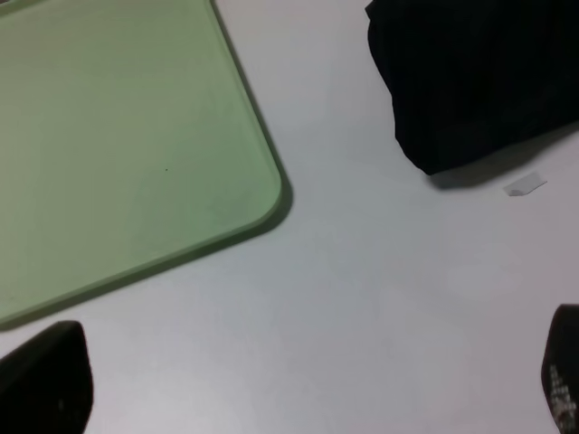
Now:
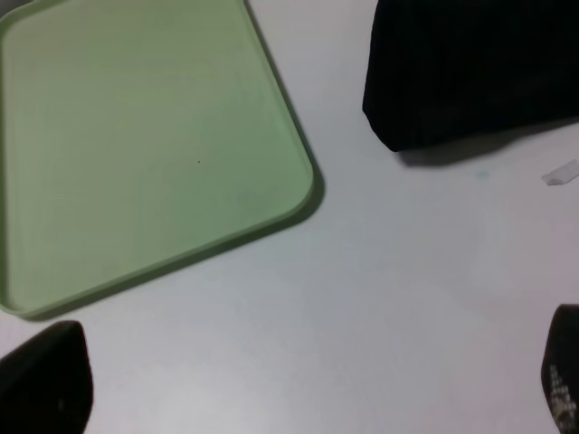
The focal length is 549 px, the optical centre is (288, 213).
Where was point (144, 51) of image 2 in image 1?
[112, 57]
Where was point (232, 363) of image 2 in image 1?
[198, 373]
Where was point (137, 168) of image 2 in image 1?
[103, 176]
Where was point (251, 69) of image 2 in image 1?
[221, 77]
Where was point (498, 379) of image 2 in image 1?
[461, 386]
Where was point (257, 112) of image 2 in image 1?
[226, 121]
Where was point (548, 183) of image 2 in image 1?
[509, 194]
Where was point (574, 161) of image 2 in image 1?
[535, 173]
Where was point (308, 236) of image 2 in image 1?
[275, 245]
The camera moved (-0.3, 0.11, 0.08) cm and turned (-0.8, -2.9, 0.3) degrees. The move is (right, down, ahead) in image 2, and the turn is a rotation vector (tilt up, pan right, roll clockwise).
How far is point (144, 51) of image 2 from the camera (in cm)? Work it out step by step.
Same point in image 1: (112, 57)
Lens distortion: small
With the camera's turn undone = (112, 57) rotated by (0.8, 2.9, -0.3) degrees = (141, 52)
Disparity in x = 141 - 144 = -3 px, too small to triangulate
Depth ≈ 50.9 cm
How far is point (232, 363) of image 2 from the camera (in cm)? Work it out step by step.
Same point in image 1: (198, 373)
Lens distortion: small
With the camera's turn undone = (198, 373) rotated by (0.8, 2.9, -0.3) degrees = (227, 364)
Disparity in x = 227 - 232 = -5 px, too small to triangulate
Depth ≈ 35.7 cm
